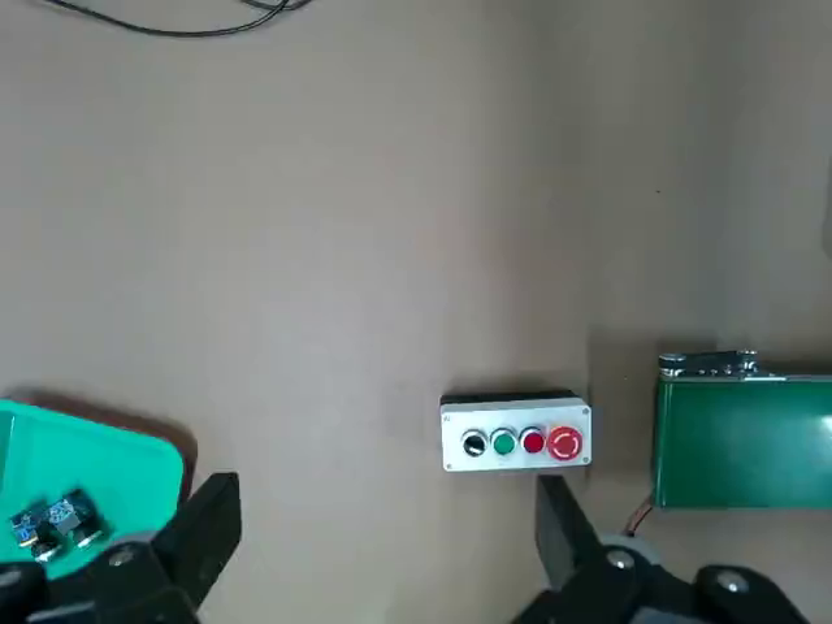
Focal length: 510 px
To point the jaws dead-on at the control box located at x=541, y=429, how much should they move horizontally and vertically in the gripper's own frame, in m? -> It's 0.141 m right and 0.126 m down.
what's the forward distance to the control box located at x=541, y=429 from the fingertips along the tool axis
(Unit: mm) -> Something like 403 mm.
